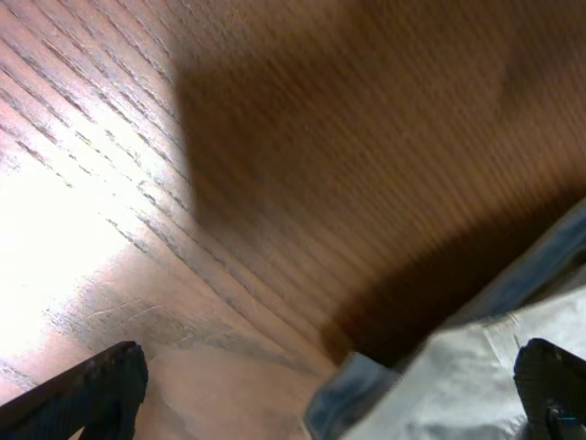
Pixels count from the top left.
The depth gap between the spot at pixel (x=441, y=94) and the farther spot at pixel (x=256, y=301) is 2.6 centimeters.
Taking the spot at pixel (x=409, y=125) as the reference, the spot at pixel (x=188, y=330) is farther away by 2.4 centimeters.
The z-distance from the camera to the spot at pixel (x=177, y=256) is 15.3 centimeters.
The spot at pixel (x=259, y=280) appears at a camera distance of 16.2 centimeters.
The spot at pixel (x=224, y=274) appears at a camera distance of 15.8 centimeters.
